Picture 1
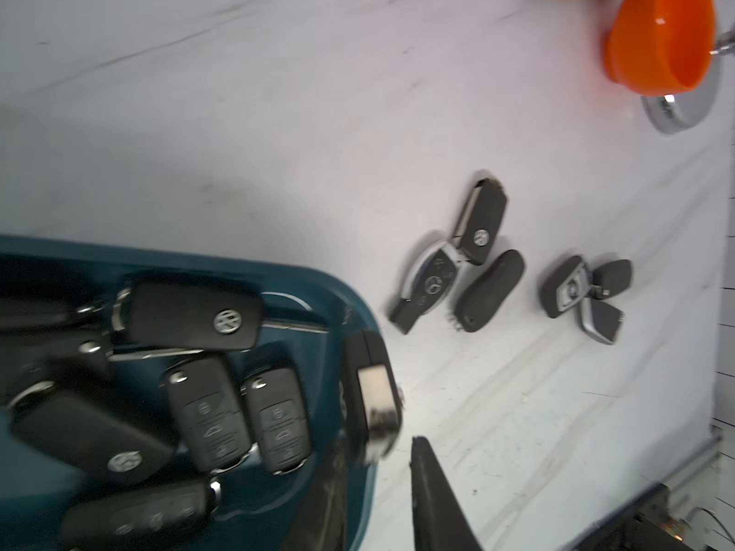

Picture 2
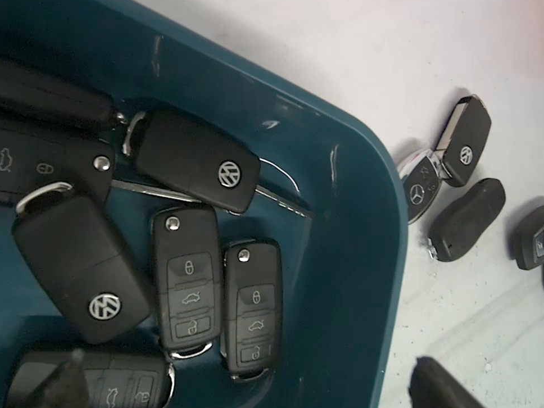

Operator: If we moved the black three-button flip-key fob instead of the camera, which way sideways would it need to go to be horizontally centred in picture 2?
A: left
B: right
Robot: B: right
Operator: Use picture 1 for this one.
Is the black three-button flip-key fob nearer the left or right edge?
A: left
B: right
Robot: A: left
